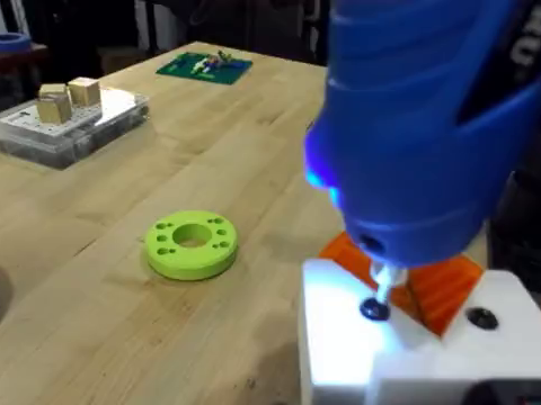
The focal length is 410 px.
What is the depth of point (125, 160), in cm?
54.5
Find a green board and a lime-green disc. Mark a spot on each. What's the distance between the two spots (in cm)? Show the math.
Green board: pixel (225, 74), depth ≈ 85.8 cm
Lime-green disc: pixel (191, 240), depth ≈ 41.7 cm
Difference in the image plane ≈ 31.1 cm
Depth difference = 85.8 - 41.7 = 44.1 cm
Distance = √(difference in the image plane² + depth difference²) = √(31.1² + 44.1²) = 54.0 cm
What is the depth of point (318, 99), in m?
0.79
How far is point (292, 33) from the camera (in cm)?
185.3
